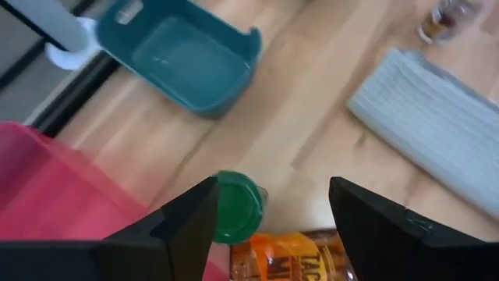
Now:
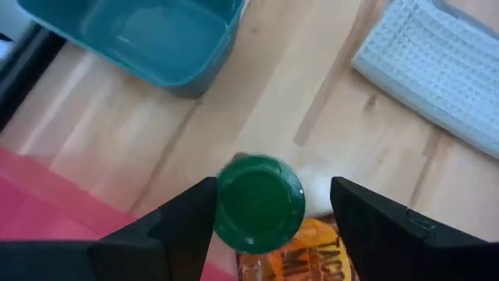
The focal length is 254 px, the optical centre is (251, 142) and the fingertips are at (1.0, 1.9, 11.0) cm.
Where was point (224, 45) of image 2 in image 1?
[242, 82]
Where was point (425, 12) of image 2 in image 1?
[411, 69]
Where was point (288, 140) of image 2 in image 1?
[286, 164]
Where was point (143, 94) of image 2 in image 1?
[173, 113]
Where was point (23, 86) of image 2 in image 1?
[84, 97]
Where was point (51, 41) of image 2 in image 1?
[110, 66]
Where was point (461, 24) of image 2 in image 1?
[442, 82]
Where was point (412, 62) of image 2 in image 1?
[399, 110]
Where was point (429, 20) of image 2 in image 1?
[415, 77]
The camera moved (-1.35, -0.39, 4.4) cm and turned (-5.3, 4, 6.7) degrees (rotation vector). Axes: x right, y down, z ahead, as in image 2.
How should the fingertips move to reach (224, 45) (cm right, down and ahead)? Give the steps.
Same point in image 1: (242, 82)
Lens distortion: small
With the camera's turn undone = (242, 82) rotated by (5.3, -4, -6.7) degrees = (215, 59)
Disparity in y = 59 - 45 = 14 px
Pixels from centre = 59 - 142 = -83 px
Depth = (focal length × move down - pixels from centre × move ahead) / disparity = (254 × (-0.39) - (-83) × 4.4) / 14 = (-99.06 - (-365.2)) / 14 = 266.14 / 14 = 19.0 cm
Right of the camera = (x - centre x) × depth / focal length = (224 - 251) × 19.0 / 254 = -2.0 cm
Down from the camera = (y - centre y) × depth / focal length = (45 - 142) × 19.0 / 254 = -7.3 cm
Offset = (right, down, depth) - fingertips = (-2.0, -7.3, 19.0) - (1.0, 1.9, 11.0) = (-3.0, -9.2, 8.0) cm
Between the fingers? no
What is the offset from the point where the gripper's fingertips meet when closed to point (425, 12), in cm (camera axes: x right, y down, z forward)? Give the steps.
Same point in image 1: (411, 69)
Lens distortion: small
With the camera's turn undone = (411, 69) rotated by (5.3, -4, -6.7) degrees = (381, 29)
Disparity in x = 381 - 425 = -44 px
Pixels from centre = 381 - 251 = 130 px
Depth = (focal length × move right - pixels from centre × move ahead) / disparity = (254 × (-1.35) - 130 × 4.4) / (-44) = (-342.9 - 572) / (-44) = -914.9 / (-44) = 20.8 cm
Right of the camera ≈ 14.5 cm
Down from the camera ≈ -10.9 cm
Offset = (right, down, depth) - fingertips = (14.5, -10.9, 20.8) - (1.0, 1.9, 11.0) = (13.5, -12.8, 9.8) cm
Between the fingers? no
